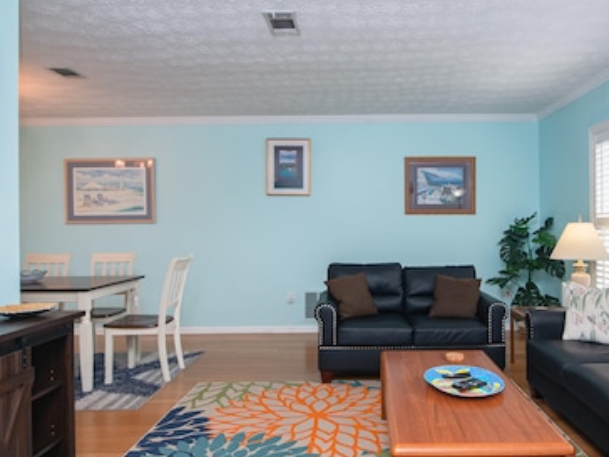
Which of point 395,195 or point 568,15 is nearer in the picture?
point 568,15

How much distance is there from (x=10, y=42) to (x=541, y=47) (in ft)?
10.8

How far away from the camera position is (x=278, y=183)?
5.83 metres

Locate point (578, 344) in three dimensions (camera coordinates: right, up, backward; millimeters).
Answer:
(1867, -787, -3145)

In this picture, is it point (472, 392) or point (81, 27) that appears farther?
point (81, 27)

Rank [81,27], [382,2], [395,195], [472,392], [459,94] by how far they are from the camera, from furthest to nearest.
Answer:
[395,195], [459,94], [81,27], [382,2], [472,392]

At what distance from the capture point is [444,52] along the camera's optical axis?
3613mm

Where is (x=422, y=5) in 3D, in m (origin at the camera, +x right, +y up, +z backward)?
(0.71, 1.32, -2.86)

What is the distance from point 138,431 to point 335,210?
326 centimetres

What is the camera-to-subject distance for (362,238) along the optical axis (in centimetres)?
574

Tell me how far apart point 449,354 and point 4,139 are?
2.72 m

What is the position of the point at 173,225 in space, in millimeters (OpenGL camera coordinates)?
(-1478, 40, -6007)

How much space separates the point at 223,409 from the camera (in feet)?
11.5

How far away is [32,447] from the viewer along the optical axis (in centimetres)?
233

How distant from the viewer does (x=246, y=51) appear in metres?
3.77

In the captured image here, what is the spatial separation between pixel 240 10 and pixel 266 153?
2801 mm

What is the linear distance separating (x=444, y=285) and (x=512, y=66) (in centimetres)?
200

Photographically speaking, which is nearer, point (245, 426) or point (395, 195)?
point (245, 426)

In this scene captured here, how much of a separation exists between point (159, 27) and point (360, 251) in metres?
3.26

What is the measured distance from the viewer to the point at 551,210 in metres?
5.14

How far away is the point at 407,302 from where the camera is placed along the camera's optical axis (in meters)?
4.71

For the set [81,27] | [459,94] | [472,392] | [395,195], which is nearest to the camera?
[472,392]

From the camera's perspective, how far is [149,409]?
358 cm
